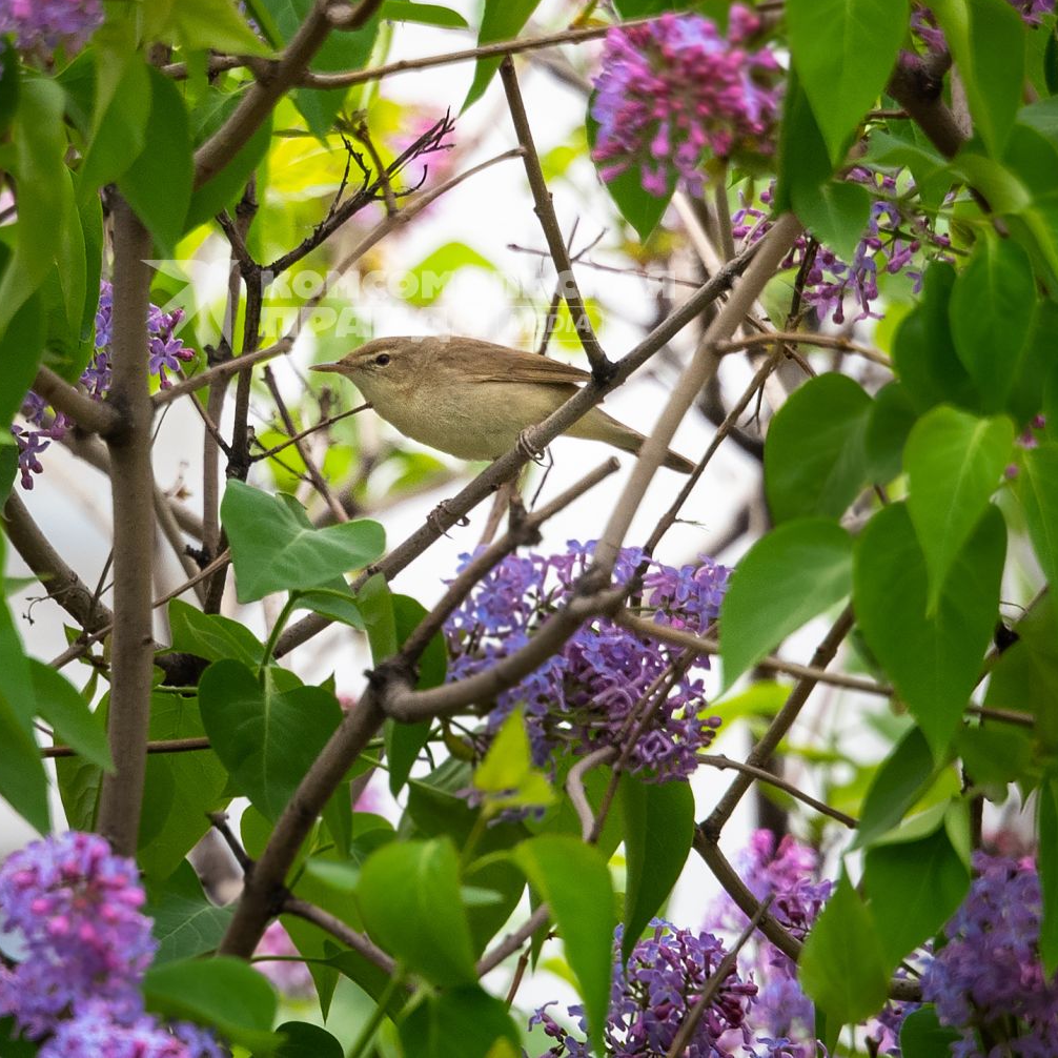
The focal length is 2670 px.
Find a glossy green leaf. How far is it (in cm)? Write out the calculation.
Position in the image: (915, 634)
Opposite edges: (903, 505), (942, 754)
Size in the image = √((942 − 903)² + (754 − 505)²) = 252 px
True size ≈ 6.8 cm
Depth = focal length × true size / size in the image = 2670 × 6.8 / 252 = 72.0 cm
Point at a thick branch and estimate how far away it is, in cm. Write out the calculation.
Position in the image: (129, 534)
Opposite edges: (124, 201), (124, 851)
Size in the image = 851 − 201 = 650 px
True size ≈ 21.0 cm
Depth = focal length × true size / size in the image = 2670 × 21.0 / 650 = 86.3 cm
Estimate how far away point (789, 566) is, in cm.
72.7
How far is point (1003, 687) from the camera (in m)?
0.800
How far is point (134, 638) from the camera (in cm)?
86.1
